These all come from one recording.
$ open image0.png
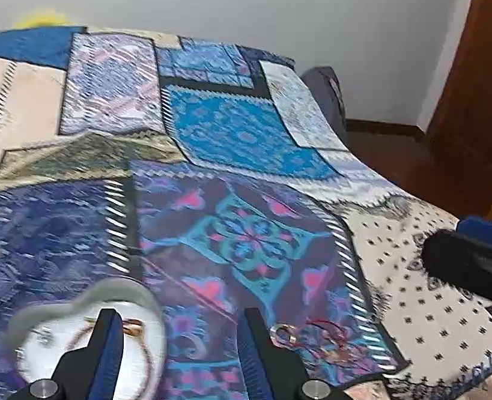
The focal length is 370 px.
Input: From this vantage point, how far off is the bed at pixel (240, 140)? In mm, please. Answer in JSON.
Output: {"answer_mm": 598}
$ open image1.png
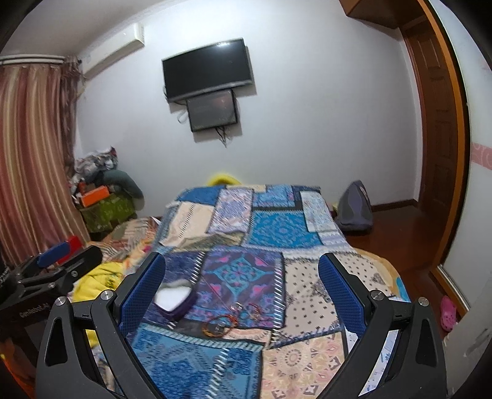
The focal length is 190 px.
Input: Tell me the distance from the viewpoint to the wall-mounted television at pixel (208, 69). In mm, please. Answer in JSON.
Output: {"answer_mm": 1238}
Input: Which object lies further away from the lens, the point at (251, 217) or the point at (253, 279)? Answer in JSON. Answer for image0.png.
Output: {"answer": "point at (251, 217)"}
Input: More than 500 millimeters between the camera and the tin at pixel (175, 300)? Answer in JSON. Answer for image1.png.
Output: {"answer": false}
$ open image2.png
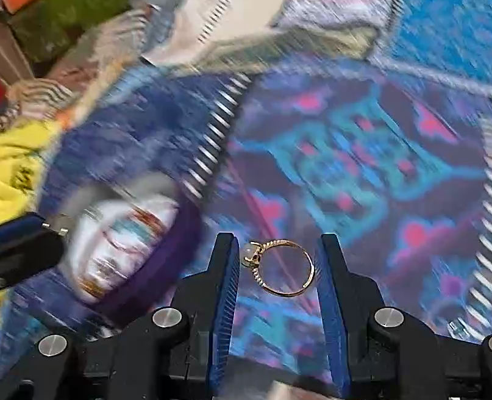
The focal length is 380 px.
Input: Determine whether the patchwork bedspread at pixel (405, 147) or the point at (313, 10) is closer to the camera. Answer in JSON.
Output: {"answer": "patchwork bedspread at pixel (405, 147)"}
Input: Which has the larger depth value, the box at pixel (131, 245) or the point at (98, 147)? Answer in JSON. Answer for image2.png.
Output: {"answer": "point at (98, 147)"}
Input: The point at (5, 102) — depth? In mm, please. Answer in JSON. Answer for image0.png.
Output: {"answer_mm": 478}
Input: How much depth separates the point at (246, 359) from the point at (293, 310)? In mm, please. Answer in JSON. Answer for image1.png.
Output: {"answer_mm": 77}
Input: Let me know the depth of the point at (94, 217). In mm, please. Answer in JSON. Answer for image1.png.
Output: {"answer_mm": 1403}
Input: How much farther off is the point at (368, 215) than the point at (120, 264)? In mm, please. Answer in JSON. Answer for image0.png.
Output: {"answer_mm": 137}
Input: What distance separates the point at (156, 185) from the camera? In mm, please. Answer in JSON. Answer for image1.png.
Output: {"answer_mm": 1737}
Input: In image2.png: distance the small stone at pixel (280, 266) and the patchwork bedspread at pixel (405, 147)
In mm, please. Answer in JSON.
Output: {"answer_mm": 109}
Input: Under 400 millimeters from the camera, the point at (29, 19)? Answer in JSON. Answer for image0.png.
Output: {"answer": false}
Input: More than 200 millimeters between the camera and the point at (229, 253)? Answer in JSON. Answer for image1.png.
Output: {"answer": true}
